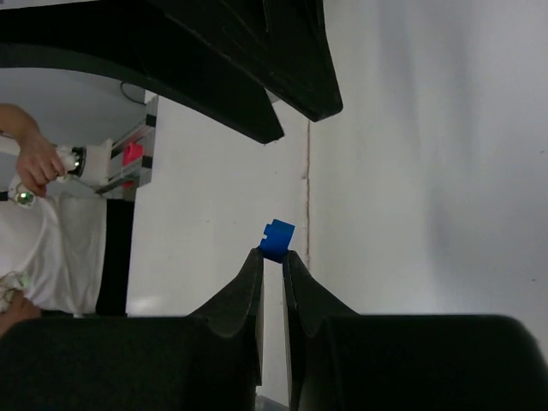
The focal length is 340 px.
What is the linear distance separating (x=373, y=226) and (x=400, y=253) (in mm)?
41

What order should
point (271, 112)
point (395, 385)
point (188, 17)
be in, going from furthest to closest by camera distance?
point (271, 112)
point (188, 17)
point (395, 385)

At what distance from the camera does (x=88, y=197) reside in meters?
1.070

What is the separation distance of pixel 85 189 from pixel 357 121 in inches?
39.32

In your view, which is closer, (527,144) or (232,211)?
(527,144)

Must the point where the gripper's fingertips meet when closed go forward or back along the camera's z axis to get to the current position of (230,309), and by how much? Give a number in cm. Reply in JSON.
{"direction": "back", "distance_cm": 6.5}

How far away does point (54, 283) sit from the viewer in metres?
0.948

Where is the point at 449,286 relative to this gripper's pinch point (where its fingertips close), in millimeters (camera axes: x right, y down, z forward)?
(151, 46, 144)

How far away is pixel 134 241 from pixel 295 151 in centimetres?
58.0

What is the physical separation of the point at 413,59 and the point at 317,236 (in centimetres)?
22.1

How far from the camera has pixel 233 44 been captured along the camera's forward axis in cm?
10.7

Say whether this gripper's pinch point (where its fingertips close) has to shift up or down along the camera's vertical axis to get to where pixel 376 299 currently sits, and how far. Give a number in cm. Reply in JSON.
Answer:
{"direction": "down", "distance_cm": 7.0}

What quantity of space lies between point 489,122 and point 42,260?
1104 mm

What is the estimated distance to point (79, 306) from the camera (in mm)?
974

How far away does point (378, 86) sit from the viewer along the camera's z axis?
37.4 cm

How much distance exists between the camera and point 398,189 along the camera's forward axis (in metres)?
0.340

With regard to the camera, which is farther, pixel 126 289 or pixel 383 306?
pixel 126 289

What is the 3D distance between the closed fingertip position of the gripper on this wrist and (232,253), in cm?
39.3

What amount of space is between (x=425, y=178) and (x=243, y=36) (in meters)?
0.263

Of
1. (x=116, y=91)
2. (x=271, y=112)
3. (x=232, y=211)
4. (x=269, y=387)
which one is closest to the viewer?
(x=271, y=112)

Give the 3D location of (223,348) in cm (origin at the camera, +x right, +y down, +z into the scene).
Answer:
(-0.8, 1.8, 4.5)

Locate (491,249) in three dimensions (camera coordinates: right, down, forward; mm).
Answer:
(172, 33, 273)

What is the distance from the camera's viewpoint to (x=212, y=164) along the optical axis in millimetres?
611

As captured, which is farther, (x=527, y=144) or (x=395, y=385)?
(x=527, y=144)

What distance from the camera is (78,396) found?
0.029 m

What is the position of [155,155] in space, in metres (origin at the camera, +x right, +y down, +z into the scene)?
(-0.305, -0.132, 0.820)

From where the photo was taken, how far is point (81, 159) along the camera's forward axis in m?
1.007
